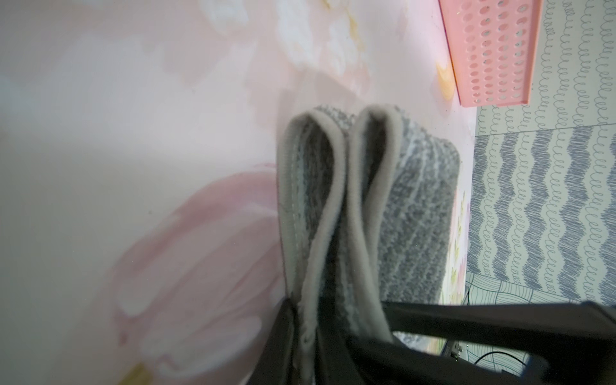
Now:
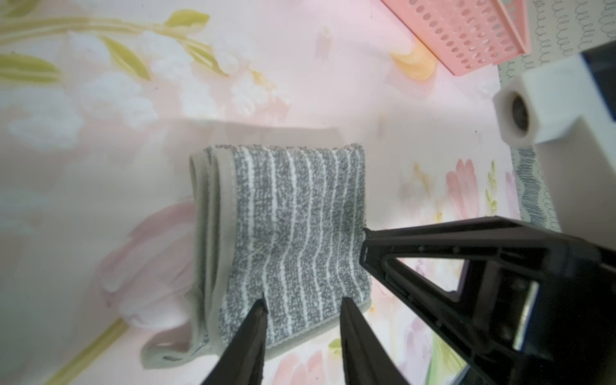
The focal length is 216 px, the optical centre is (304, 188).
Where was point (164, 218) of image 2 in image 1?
[232, 188]
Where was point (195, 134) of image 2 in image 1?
[286, 72]
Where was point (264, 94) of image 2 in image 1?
[355, 53]
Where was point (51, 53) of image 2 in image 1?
out of view
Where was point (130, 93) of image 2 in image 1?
out of view
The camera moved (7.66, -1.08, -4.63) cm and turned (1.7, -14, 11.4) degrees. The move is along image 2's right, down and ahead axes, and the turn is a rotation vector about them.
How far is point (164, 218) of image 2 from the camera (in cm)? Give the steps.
In image 1: (232, 188)
Lens distortion: small
With the camera's turn undone = (232, 188) rotated by (-1.7, 14, -11.4) degrees = (289, 203)
Shift in x = 289 − 164 = 125 px
Pixels from centre = 289 − 304 = -15 px
Depth = (focal length × move right − pixels from centre × move ahead) / shift = (216 × 7.66 − (-15) × (-4.63)) / 125 = (1654.56 − 69.45) / 125 = 1585.11 / 125 = 12.7 cm
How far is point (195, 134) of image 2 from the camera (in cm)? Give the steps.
In image 1: (286, 72)
Lens distortion: small, but non-square pixels can throw off triangulation
Depth by eye ≈ 14.0 cm
